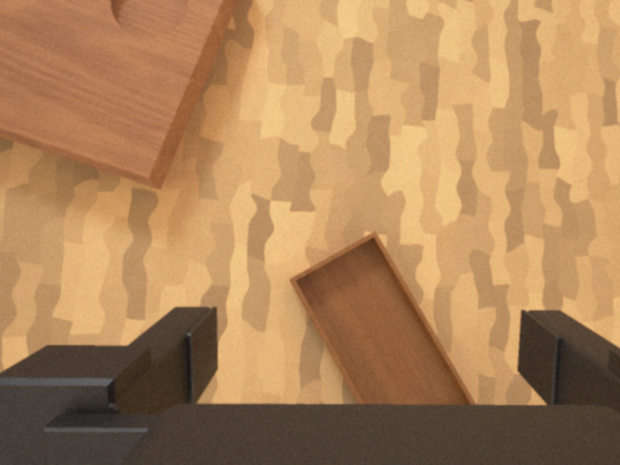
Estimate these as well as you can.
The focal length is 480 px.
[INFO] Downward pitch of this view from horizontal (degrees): 80°
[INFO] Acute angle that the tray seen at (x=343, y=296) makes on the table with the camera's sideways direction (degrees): 61°
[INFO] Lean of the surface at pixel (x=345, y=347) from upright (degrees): 90°
